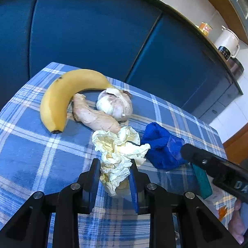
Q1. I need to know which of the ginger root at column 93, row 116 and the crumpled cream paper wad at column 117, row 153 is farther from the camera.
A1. The ginger root.

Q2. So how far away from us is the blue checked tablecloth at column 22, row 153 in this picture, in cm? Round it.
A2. 10 cm.

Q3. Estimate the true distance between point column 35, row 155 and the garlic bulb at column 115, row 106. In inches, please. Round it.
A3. 5 in.

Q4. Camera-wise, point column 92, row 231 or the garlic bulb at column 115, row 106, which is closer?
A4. Point column 92, row 231.

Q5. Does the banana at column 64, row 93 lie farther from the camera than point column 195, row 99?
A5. No.

